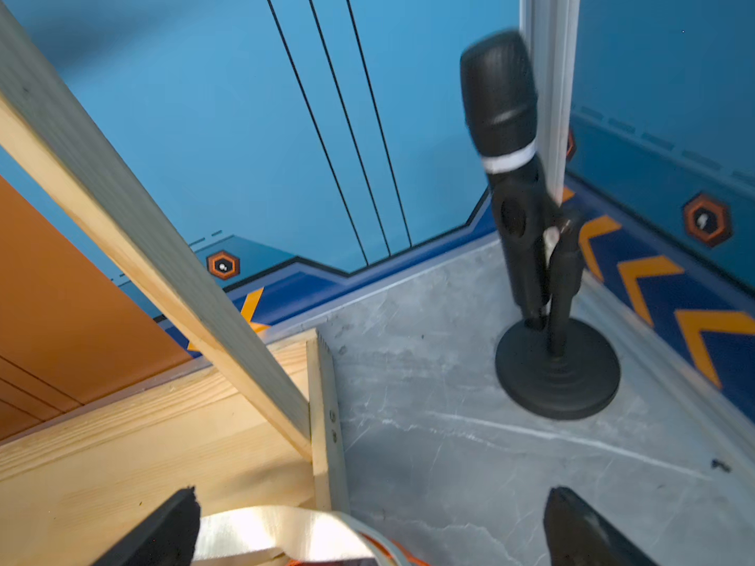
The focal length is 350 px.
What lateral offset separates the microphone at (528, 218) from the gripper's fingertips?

Right: 11.2 cm.

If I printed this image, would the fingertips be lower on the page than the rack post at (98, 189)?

Yes.

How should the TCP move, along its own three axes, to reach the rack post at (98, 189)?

Left: 13.6 cm, up: 5.9 cm, forward: 11.5 cm.

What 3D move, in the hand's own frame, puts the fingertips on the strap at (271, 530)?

Left: 8.1 cm, down: 18.3 cm, forward: 11.2 cm.

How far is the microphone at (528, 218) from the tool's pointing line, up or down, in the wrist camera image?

Up: 2.7 cm.

